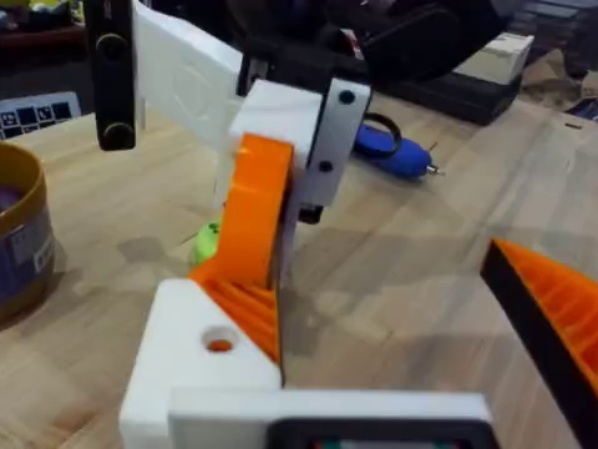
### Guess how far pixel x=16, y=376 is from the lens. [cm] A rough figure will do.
~31 centimetres.

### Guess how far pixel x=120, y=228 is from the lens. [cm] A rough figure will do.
~45 centimetres.

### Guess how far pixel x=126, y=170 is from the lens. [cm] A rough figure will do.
~54 centimetres.

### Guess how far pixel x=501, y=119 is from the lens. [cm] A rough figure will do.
~81 centimetres.

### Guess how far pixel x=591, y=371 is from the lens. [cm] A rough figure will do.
~12 centimetres.

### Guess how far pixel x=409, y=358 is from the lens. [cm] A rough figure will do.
~36 centimetres.

